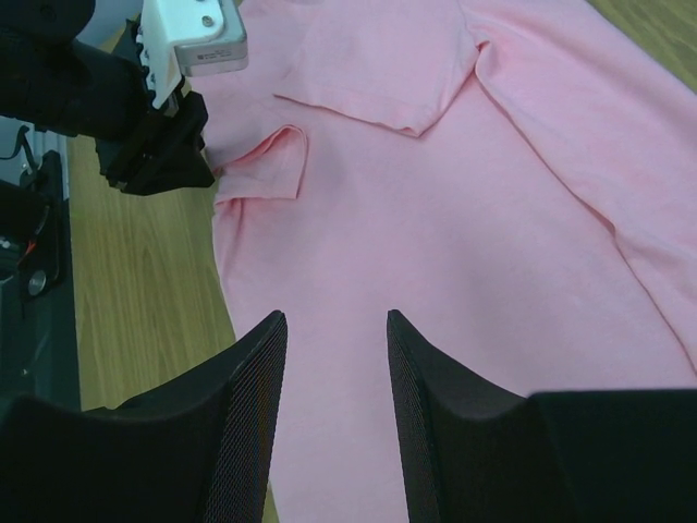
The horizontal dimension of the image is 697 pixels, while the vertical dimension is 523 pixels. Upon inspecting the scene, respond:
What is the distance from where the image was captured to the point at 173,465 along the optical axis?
0.06 metres

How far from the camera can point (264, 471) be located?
0.350ft

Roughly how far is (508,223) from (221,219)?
0.762ft

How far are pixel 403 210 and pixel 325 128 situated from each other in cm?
11.3

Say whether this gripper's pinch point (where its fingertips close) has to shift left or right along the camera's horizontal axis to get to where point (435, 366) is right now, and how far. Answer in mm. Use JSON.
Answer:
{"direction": "right", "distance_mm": 24}

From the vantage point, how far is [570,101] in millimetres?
284

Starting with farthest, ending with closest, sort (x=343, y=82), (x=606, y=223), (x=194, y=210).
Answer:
(x=194, y=210) > (x=343, y=82) > (x=606, y=223)

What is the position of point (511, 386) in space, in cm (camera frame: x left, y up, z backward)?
(-9.6, -7.2, -25.6)

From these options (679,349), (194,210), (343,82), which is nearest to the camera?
(679,349)

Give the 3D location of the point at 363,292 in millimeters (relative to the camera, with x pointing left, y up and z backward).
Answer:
(-9, -20, -314)

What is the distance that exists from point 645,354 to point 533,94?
0.18 metres

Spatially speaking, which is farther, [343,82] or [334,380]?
[343,82]

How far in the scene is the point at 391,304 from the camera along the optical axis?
30.2cm

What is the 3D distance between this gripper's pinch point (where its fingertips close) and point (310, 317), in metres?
0.18

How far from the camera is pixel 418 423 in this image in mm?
77

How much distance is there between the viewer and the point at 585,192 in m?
0.26

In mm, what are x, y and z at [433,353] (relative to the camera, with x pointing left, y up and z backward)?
(-20, -21, -103)

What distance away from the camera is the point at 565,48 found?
11.64 inches

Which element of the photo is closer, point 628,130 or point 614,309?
point 614,309

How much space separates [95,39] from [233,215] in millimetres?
469

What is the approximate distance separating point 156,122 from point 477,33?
243mm

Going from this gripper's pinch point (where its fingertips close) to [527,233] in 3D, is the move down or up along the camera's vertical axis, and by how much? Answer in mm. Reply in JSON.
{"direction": "up", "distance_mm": 39}

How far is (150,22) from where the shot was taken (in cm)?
25.2

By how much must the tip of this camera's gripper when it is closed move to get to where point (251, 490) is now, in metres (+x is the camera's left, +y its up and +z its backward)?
(0.016, -0.030, 0.057)

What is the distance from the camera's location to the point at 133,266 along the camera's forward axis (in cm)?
43.2

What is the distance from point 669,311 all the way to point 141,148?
345 mm

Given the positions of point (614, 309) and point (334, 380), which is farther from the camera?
point (334, 380)
